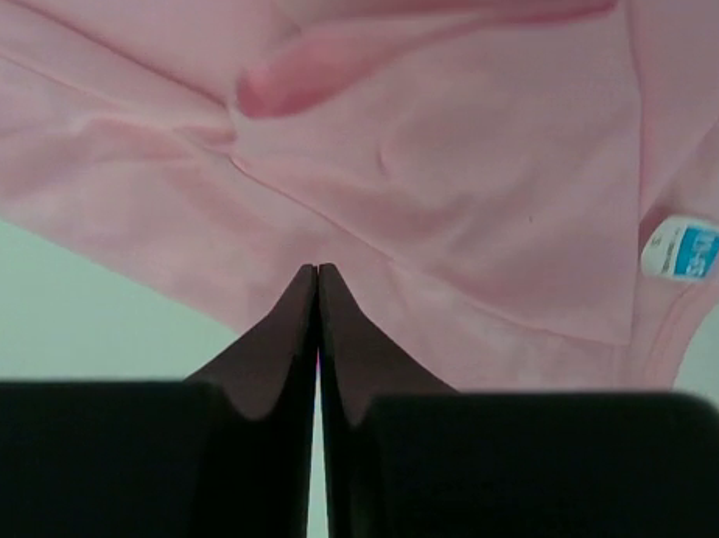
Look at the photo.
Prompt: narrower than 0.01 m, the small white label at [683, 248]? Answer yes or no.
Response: no

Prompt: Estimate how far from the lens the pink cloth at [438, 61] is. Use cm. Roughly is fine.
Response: Close to 24 cm.

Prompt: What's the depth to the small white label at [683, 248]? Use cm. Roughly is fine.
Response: Its depth is about 23 cm.

